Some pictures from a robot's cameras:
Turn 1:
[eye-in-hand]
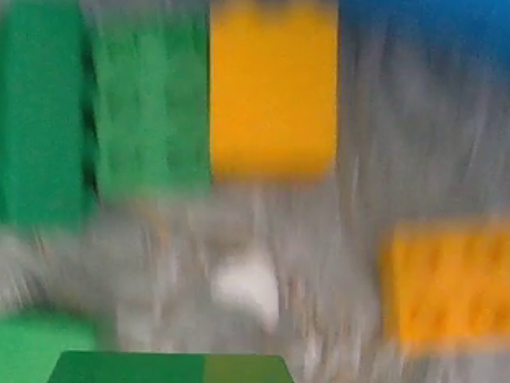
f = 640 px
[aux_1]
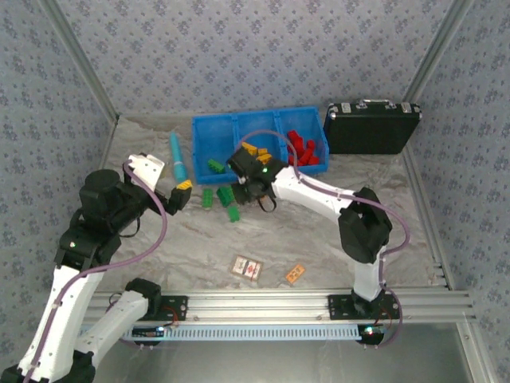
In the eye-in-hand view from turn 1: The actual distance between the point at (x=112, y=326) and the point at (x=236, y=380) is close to 11.7 cm.
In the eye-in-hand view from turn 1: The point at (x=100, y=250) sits 19.2 cm from the camera.
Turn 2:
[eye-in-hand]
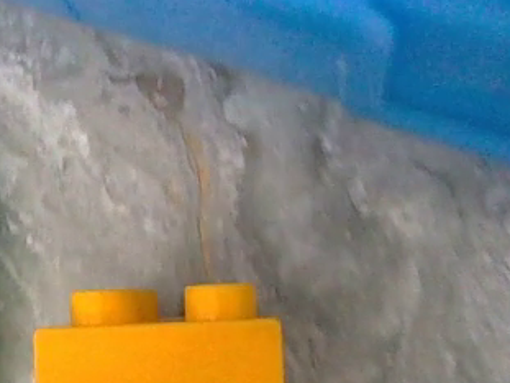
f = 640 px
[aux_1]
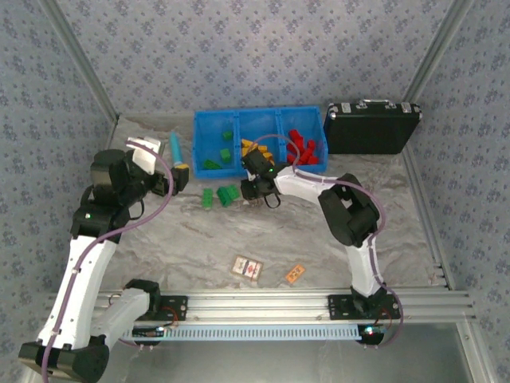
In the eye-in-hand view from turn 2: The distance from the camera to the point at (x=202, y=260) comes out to 11.5 cm.
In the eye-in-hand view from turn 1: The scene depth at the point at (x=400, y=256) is 17.7 cm.
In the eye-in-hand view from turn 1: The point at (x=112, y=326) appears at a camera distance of 19.0 cm.
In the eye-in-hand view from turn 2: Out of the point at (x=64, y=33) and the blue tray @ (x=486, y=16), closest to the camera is the blue tray @ (x=486, y=16).
